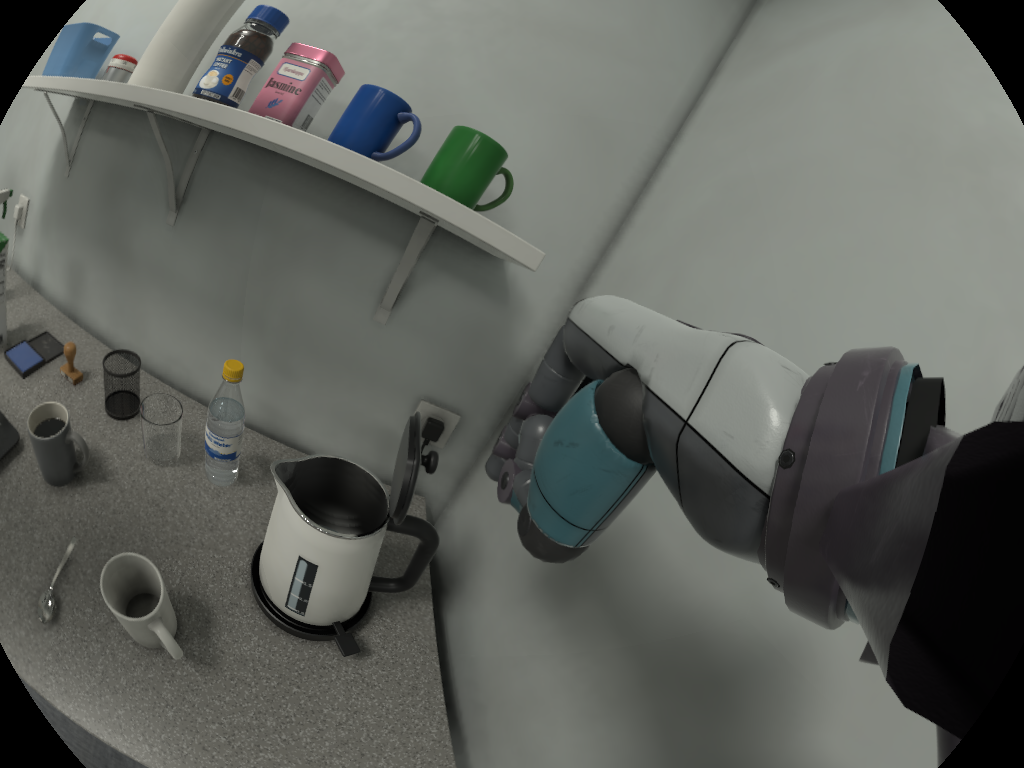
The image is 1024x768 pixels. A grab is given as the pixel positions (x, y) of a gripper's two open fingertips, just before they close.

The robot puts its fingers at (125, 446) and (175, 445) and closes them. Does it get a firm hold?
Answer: No

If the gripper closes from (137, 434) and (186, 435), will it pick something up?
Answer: Yes

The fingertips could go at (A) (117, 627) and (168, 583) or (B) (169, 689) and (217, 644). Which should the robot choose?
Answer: A

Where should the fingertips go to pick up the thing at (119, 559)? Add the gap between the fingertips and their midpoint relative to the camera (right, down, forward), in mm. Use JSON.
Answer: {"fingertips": [[106, 610], [175, 609]], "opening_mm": 90, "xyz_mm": [-376, 229, 143]}

